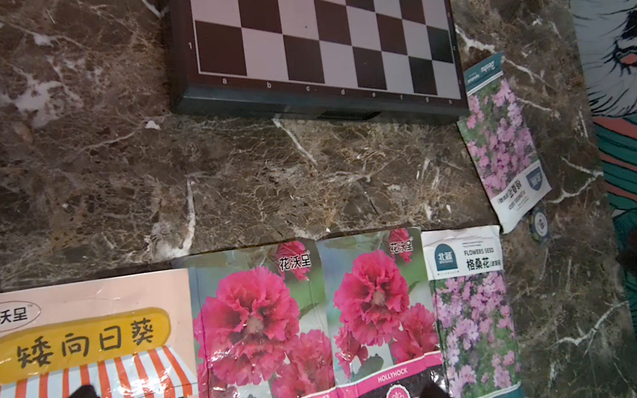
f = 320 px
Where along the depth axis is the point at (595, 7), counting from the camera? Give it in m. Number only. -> 0.637
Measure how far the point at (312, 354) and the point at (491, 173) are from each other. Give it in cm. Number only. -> 28.6
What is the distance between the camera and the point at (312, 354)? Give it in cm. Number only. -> 23.5
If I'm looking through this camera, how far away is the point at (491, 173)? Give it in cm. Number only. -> 40.3
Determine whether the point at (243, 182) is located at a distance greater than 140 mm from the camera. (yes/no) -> yes
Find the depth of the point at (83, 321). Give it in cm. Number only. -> 15.5
